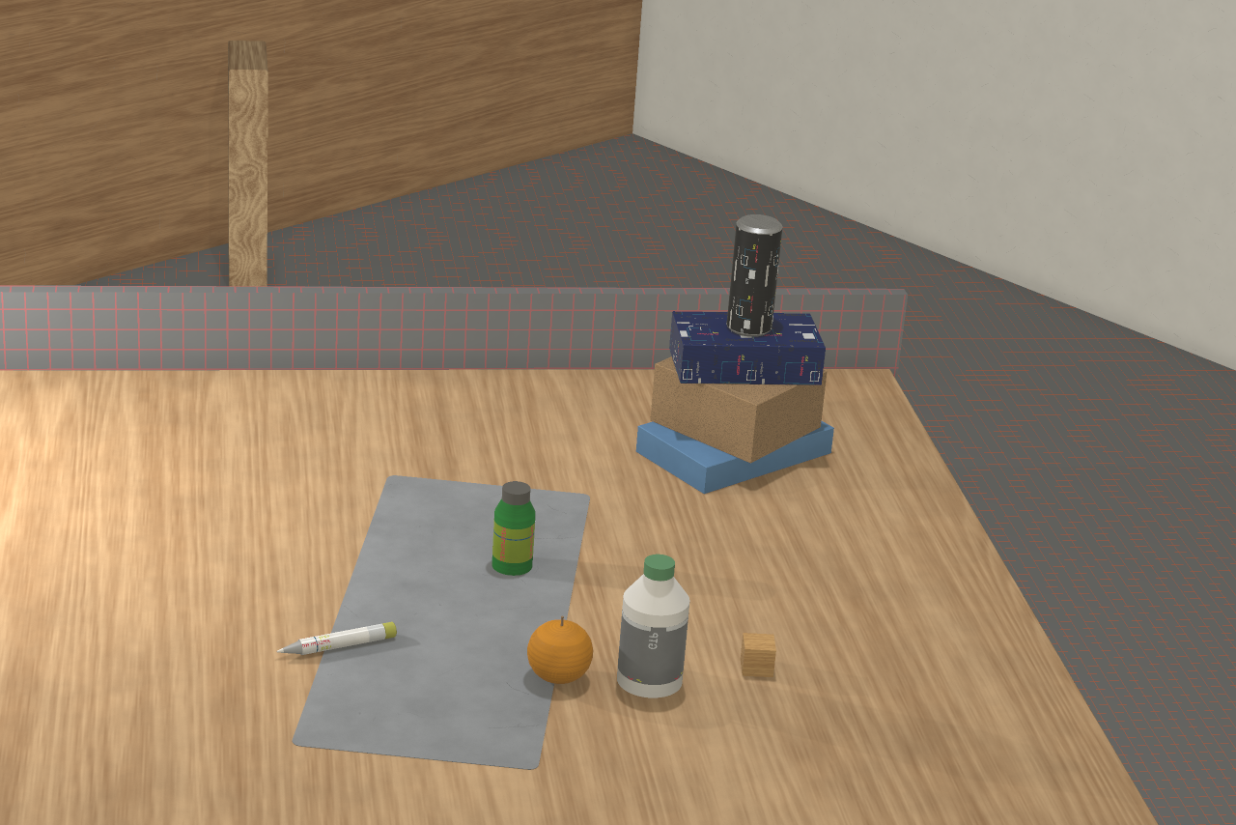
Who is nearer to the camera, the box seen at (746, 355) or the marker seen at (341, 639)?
The marker.

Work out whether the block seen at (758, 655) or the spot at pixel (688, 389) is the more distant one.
The spot at pixel (688, 389).

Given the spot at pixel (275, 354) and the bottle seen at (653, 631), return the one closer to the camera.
The bottle seen at (653, 631).

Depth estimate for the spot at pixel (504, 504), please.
About 8.3 feet.

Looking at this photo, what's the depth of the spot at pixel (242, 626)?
About 8.0 feet.

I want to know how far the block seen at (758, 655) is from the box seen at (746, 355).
About 1.5 feet.

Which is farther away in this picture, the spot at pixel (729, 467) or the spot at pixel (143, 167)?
The spot at pixel (143, 167).

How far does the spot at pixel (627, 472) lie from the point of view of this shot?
About 9.2 feet.

